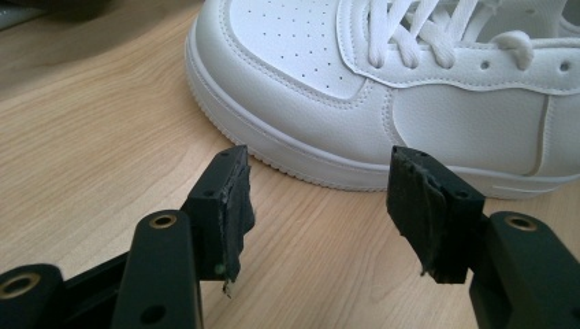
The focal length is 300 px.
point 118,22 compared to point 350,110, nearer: point 350,110
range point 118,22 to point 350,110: 162 mm
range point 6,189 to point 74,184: 26 mm
